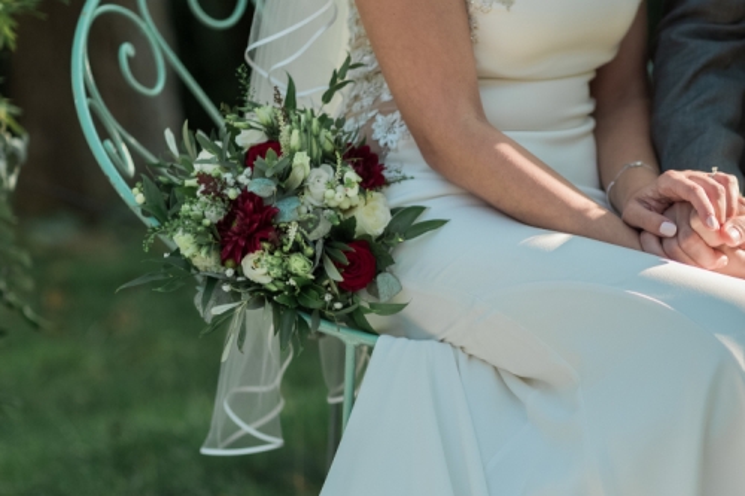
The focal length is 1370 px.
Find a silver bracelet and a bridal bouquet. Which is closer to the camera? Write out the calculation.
Silver bracelet: pixel (620, 175), depth ≈ 161.3 cm
Bridal bouquet: pixel (277, 218), depth ≈ 139.3 cm
Compare the depths: 139.3 < 161.3
Closer: bridal bouquet
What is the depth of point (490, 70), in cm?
154.8
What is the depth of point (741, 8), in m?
1.650
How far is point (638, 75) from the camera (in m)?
1.707
